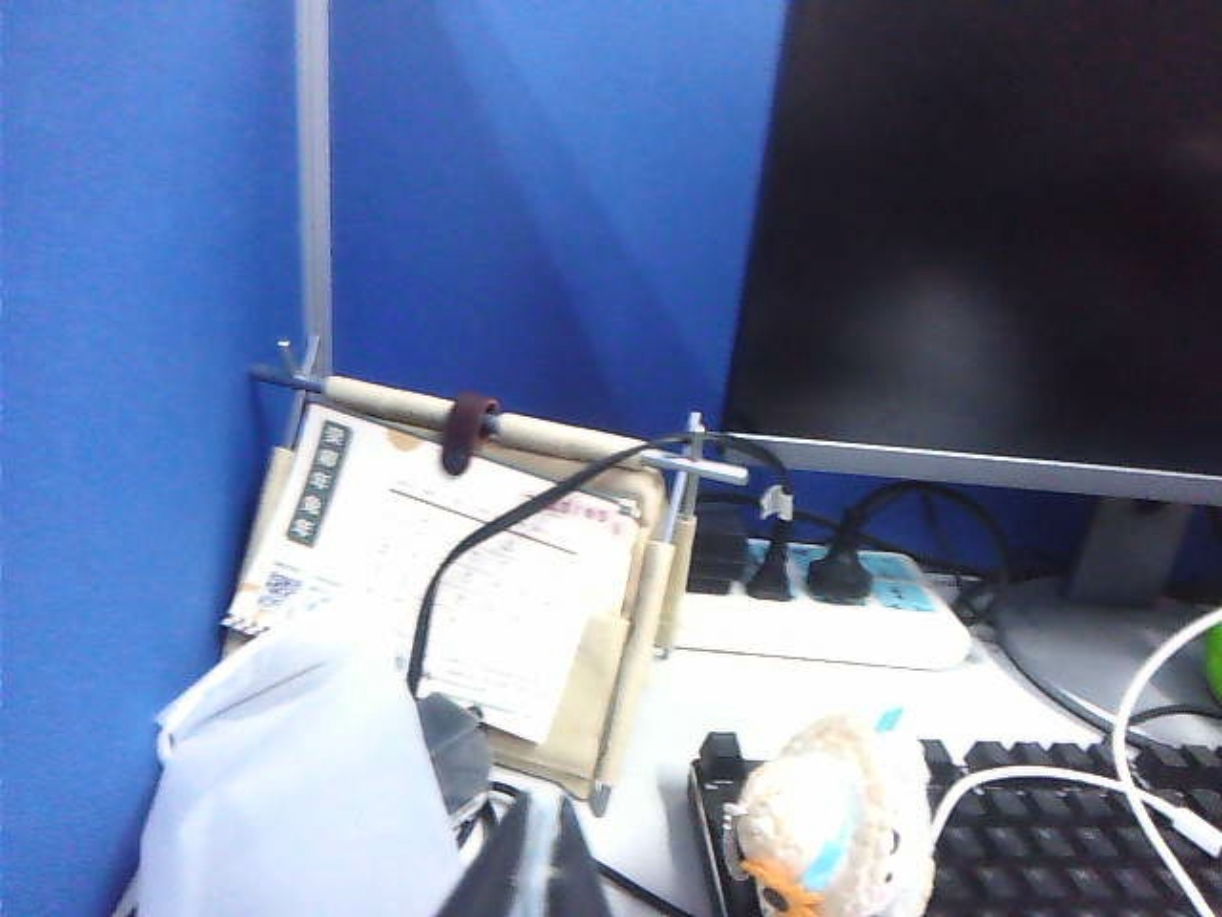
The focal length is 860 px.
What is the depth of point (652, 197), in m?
0.538
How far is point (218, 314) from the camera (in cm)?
38.4
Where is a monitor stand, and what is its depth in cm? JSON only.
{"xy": [1079, 631], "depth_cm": 55.2}
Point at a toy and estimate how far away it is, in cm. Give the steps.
Location: (829, 820)
Edges: (729, 825), (929, 812)
Size in the image = √((929 - 729)² + (825 - 812)²) = 200 px
Real size ≈ 6.7 cm
Depth = focal length · real size / size in the image = 860 · 6.7 / 200 = 28.8 cm
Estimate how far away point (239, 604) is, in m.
0.410
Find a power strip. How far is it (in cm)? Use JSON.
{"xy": [905, 629], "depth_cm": 50.7}
